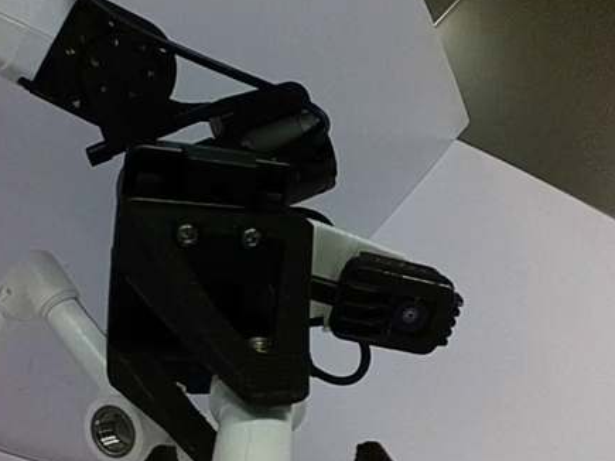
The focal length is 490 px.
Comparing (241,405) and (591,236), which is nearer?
(241,405)

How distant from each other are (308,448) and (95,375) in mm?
561

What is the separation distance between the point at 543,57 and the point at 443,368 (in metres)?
0.745

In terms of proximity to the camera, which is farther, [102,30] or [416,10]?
[416,10]

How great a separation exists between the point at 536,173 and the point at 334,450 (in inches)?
23.66

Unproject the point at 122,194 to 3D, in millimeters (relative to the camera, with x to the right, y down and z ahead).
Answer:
(-63, -12, 158)

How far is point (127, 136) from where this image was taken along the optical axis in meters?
0.220

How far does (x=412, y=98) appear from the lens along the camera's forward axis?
2.620 ft

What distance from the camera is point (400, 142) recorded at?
829mm

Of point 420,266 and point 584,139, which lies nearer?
point 420,266

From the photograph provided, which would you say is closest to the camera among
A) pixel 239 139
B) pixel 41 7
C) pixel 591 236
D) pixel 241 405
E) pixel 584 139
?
pixel 241 405

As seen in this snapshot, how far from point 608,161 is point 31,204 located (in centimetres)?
92.2

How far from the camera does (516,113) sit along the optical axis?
0.935 meters

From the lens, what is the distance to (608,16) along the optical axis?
37.85 inches

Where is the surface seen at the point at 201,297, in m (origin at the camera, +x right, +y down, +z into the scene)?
(-0.029, 0.018, 0.129)

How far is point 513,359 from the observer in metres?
0.664

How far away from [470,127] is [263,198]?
2.915 ft

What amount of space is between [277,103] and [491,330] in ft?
1.915

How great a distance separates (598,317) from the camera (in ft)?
2.075

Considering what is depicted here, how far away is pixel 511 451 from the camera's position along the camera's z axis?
59.6cm

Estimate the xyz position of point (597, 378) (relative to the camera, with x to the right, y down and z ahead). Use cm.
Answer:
(41.5, 21.0, 59.0)

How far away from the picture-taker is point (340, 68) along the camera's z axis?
68.0cm

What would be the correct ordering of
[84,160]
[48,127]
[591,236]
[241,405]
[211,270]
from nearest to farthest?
[241,405] < [211,270] < [48,127] < [84,160] < [591,236]
